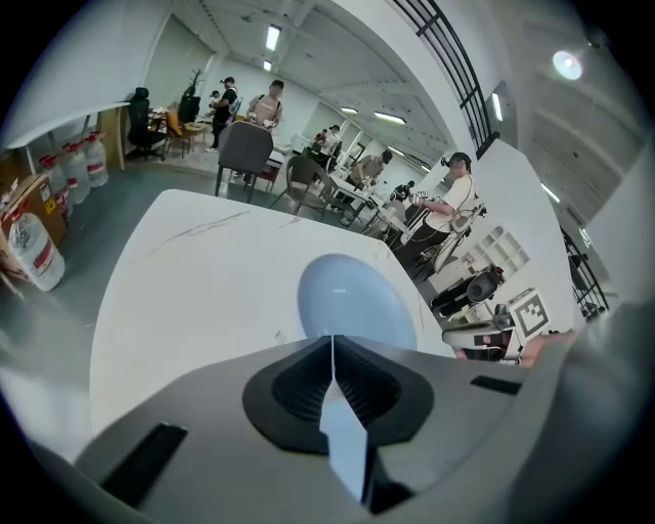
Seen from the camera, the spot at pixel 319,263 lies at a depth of 27 cm.
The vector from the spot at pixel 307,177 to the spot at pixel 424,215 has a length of 209 cm.
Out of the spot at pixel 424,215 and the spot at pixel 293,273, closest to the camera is the spot at pixel 293,273.
